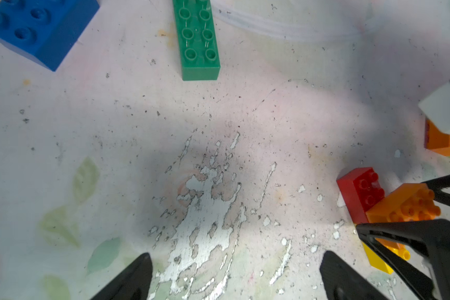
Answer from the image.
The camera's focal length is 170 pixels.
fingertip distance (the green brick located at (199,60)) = 13.5 cm
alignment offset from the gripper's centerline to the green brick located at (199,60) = Left: 3.0 cm; up: 8.8 cm
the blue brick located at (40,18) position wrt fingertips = Left: 12.7 cm; up: 11.1 cm; forward: 7.7 cm
